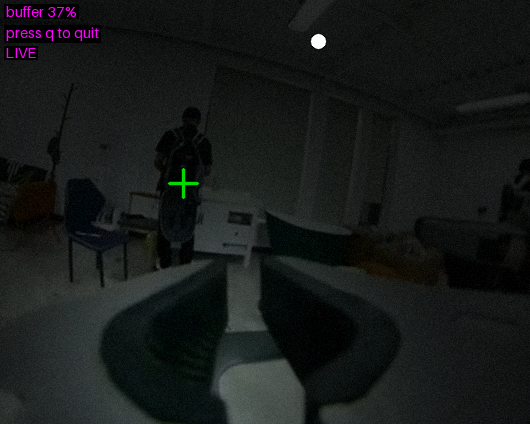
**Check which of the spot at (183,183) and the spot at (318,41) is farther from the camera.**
the spot at (318,41)

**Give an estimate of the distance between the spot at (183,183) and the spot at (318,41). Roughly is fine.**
8 feet

